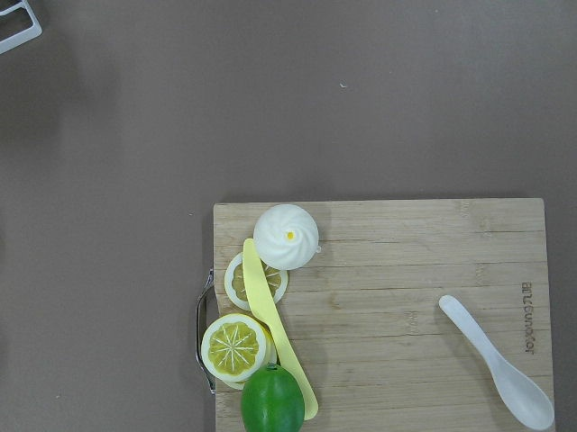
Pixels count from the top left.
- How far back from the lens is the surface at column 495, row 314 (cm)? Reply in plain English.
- The distance between the lens and the surface at column 495, row 314 is 41.6 centimetres.
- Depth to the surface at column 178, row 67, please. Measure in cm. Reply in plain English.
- Along the camera's viewing axis, the surface at column 178, row 67 is 42.3 centimetres out.
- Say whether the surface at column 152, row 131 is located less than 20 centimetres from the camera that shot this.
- No.
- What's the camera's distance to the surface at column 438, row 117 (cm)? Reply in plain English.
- The camera is separated from the surface at column 438, row 117 by 43.8 centimetres.
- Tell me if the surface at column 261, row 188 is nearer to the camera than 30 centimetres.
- No.
